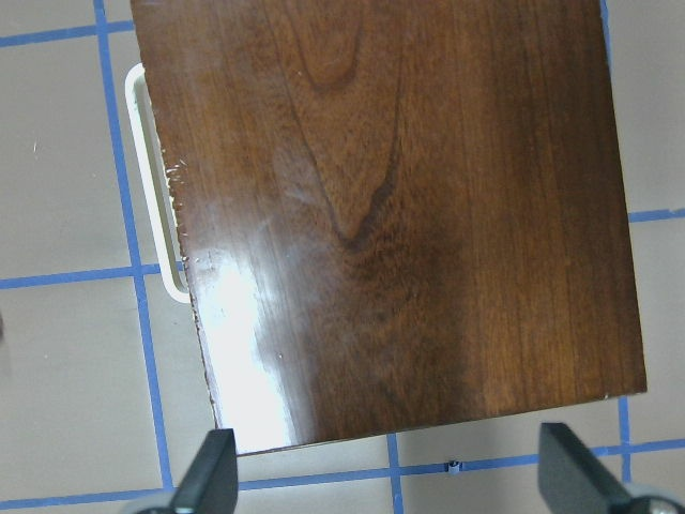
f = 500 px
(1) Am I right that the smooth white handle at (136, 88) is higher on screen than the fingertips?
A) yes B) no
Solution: A) yes
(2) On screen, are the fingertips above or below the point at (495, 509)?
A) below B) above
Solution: B) above
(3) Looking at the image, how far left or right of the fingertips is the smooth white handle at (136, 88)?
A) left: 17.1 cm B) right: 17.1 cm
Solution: A) left: 17.1 cm
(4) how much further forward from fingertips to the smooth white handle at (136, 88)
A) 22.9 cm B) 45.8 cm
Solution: A) 22.9 cm
